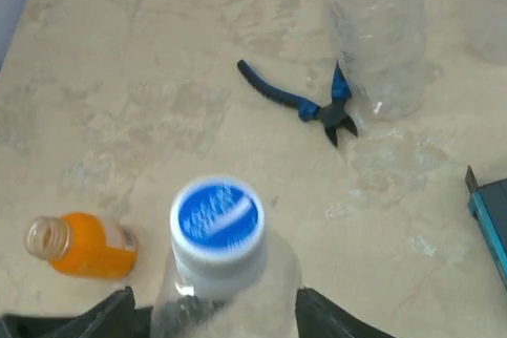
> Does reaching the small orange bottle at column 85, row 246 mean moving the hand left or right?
left
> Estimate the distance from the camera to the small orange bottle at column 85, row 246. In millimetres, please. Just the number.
427
